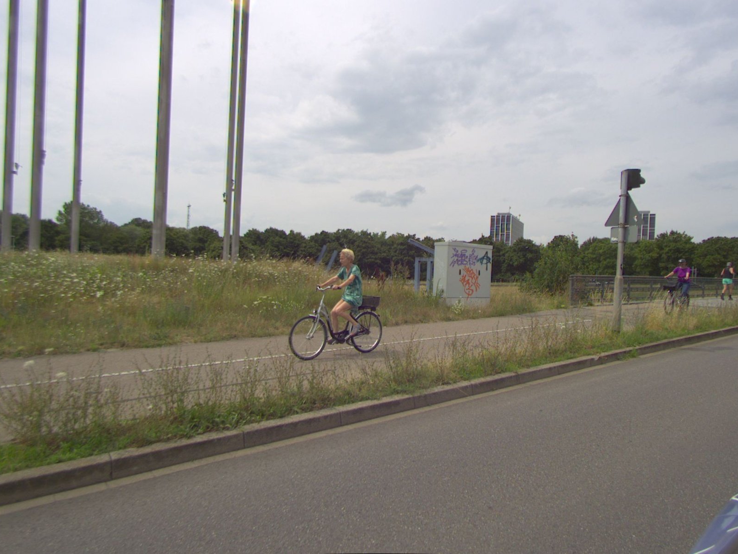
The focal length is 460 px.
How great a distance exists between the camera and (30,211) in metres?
14.3

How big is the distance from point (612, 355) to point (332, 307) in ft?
16.5

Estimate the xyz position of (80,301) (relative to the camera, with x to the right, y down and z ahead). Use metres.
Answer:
(-6.46, 0.53, 10.42)

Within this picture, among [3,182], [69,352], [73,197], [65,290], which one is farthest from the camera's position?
[73,197]

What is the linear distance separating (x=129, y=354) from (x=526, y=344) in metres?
5.97

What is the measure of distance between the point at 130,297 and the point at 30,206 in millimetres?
6523

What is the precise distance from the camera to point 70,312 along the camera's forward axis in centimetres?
887

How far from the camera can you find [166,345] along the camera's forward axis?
25.1 ft

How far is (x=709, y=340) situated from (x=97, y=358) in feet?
40.8

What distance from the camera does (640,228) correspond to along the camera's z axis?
9.24 meters

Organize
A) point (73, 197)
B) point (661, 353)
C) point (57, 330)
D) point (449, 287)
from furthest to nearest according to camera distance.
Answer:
point (73, 197) → point (449, 287) → point (661, 353) → point (57, 330)

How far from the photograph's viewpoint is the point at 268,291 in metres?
12.0

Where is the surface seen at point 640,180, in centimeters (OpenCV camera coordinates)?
(569, -195, 944)

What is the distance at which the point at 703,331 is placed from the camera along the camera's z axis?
433 inches

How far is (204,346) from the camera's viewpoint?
7.59 meters

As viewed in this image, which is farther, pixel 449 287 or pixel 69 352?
pixel 449 287

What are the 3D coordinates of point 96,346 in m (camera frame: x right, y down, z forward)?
(-4.17, 1.03, 7.12)

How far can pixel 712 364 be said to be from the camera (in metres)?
7.62

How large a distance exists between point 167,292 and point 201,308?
6.79ft

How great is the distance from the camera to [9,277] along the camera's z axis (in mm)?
11474

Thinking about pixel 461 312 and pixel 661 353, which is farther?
pixel 461 312

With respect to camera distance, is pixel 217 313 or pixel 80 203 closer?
pixel 217 313

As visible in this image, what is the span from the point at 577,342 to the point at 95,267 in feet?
38.1
